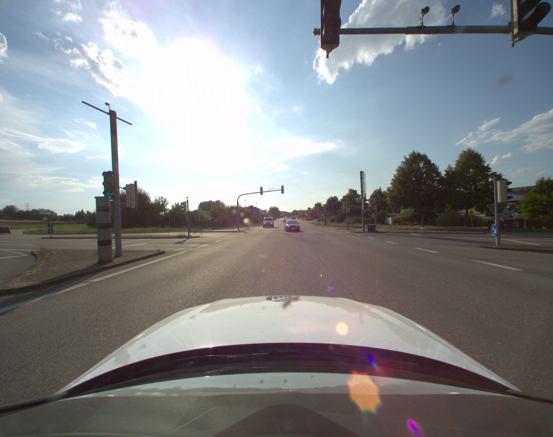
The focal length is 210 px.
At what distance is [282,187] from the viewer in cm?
3031

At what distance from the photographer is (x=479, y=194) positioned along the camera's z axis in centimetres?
2329

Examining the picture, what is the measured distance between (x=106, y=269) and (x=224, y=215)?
4218cm

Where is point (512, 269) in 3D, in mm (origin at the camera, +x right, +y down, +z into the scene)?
(6557, 1461, 5830)

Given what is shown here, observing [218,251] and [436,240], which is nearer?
[218,251]

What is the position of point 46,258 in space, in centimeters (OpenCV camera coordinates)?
(-961, 168, 852)

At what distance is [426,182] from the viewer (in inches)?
997

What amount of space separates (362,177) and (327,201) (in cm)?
4767

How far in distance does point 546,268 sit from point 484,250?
380cm

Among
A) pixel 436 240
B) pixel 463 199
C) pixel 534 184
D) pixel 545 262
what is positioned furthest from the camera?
pixel 534 184

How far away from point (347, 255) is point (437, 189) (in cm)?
2209

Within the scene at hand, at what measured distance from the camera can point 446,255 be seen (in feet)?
26.7

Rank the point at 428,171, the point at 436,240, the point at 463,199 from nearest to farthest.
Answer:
the point at 436,240 → the point at 463,199 → the point at 428,171

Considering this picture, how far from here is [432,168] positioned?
25.9 m

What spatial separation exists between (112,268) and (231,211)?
1883 inches

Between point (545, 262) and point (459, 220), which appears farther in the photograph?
point (459, 220)

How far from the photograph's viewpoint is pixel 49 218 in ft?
131

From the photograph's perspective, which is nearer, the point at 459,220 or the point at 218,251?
the point at 218,251

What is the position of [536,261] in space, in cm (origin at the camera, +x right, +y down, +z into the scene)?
(851, 146, 689)

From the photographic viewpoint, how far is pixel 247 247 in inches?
462

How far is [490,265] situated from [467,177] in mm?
22937

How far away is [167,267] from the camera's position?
276 inches

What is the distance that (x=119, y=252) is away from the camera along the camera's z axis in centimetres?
887
